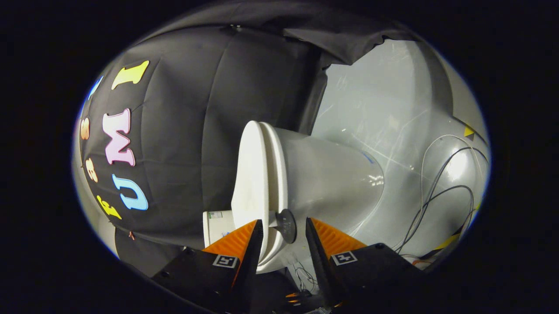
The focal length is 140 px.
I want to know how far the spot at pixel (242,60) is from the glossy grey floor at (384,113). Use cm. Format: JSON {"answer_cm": 64.0}
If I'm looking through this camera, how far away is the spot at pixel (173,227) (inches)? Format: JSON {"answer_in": 29.3}
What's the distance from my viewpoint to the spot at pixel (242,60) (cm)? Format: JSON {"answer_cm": 47.9}
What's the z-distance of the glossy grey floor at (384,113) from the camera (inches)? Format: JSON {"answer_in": 12.1}
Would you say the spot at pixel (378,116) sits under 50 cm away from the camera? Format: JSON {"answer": true}
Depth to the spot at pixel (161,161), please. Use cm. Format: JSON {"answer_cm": 54.8}
